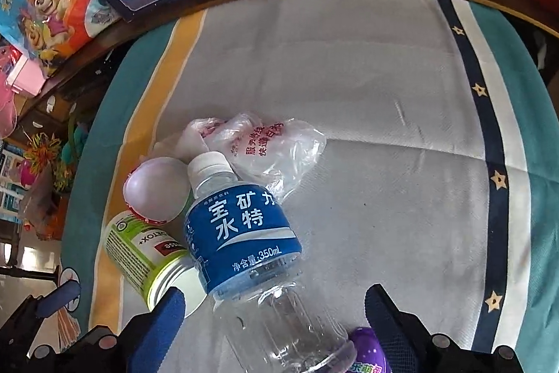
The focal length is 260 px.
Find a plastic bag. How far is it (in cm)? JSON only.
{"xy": [272, 156], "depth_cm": 16.4}
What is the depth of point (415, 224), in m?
0.158
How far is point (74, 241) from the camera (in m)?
0.259
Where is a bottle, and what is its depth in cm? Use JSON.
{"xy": [291, 351], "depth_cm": 11.2}
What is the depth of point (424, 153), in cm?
16.2
